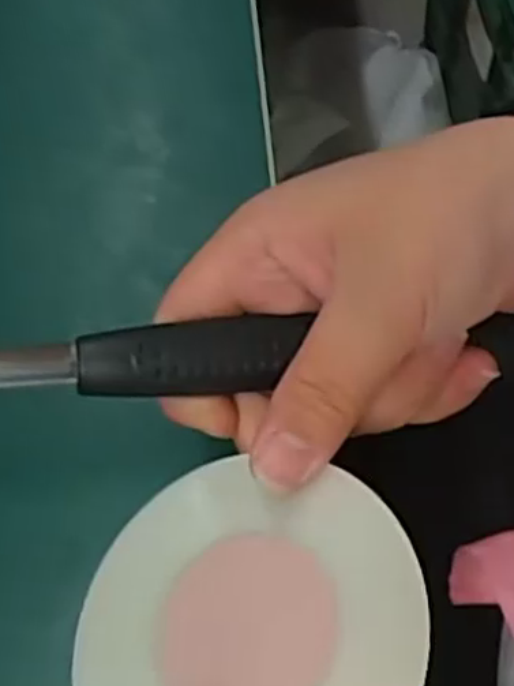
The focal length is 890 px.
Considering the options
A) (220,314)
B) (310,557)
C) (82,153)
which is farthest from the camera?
(82,153)

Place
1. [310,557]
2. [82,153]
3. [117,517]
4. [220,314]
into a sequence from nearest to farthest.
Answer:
[310,557] → [220,314] → [117,517] → [82,153]

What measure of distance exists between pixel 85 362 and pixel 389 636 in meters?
0.105

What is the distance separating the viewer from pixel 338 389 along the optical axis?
0.234m

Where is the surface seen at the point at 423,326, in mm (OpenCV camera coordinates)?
(44, -4, 235)

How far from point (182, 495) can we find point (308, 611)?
47 millimetres

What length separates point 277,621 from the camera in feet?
0.746

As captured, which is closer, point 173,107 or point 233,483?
point 233,483

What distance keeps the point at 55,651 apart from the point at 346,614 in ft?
0.344

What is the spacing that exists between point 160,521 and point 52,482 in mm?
69

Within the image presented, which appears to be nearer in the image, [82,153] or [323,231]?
[323,231]

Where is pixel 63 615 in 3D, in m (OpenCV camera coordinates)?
(-0.057, 0.081, 0.288)

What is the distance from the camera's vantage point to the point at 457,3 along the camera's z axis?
985mm

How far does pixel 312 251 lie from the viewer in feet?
0.806

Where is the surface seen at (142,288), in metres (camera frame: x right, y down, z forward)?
(-0.042, -0.021, 0.337)

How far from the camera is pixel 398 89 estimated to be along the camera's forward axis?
1067 mm

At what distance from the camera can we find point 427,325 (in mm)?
236

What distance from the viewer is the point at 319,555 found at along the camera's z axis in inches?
9.10

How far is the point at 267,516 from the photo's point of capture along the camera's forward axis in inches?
9.45

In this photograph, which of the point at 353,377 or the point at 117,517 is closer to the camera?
the point at 353,377

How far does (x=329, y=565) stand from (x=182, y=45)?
0.244 m

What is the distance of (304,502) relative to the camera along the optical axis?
238 mm

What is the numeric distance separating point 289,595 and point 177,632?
0.094 ft
